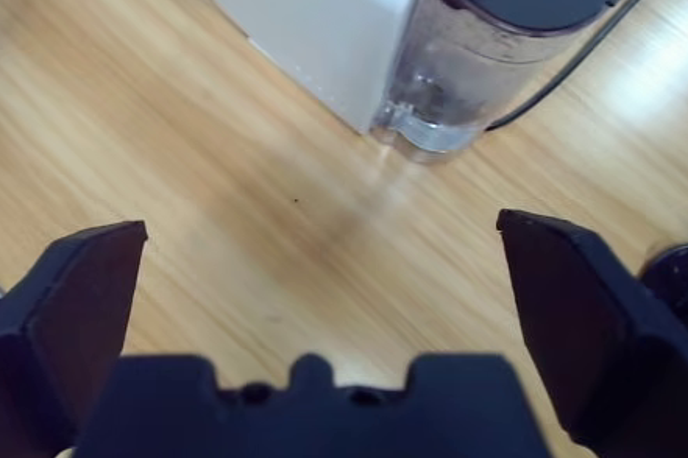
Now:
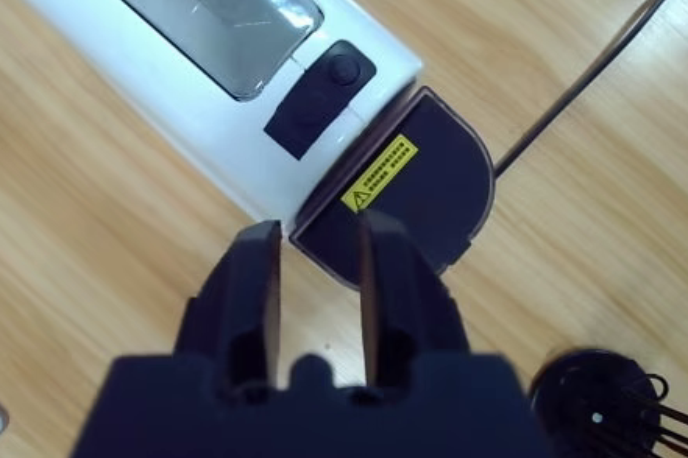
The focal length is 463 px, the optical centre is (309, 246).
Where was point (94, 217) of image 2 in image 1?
[144, 100]
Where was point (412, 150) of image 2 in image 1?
out of view
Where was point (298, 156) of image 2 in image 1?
out of view
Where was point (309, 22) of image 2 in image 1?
out of view
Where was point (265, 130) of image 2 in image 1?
out of view
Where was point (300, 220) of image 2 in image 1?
out of view
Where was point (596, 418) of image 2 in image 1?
out of view
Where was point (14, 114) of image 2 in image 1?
out of view
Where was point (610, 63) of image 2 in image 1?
out of view
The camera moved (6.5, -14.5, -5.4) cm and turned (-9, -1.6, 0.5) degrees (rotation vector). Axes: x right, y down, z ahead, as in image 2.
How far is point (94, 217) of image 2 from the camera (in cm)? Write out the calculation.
Same point in image 1: (144, 100)
Lens distortion: small
Without the rotation = (144, 100) rotated by (9, 1.6, -0.5) degrees = (147, 19)
Disparity in y = 19 − 217 = -198 px
Pixels from centre = 19 − 246 = -227 px
Depth = (focal length × move down − pixels from centre × move ahead) / disparity = (463 × (-14.5) − (-227) × (-5.4)) / (-198) = (-6713.5 − 1225.8) / (-198) = -7939.3 / (-198) = 40.1 cm
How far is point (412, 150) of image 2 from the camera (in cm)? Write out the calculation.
Same point in image 1: out of view, so can't triangulate
Depth by eye ≈ 23.3 cm
